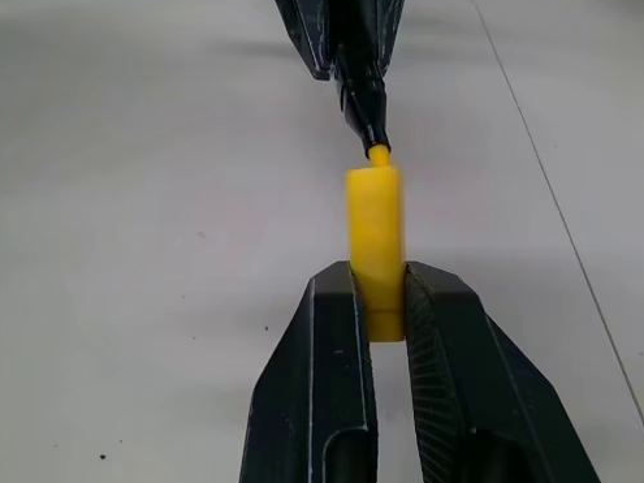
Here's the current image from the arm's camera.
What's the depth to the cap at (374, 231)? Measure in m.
0.092 metres
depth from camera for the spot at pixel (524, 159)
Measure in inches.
12.1 inches
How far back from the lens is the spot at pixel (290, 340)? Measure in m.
0.073 metres
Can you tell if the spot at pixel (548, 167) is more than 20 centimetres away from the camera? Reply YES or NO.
YES
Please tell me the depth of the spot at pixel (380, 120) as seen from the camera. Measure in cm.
10.8 centimetres
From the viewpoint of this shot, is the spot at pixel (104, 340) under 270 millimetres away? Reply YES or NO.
YES
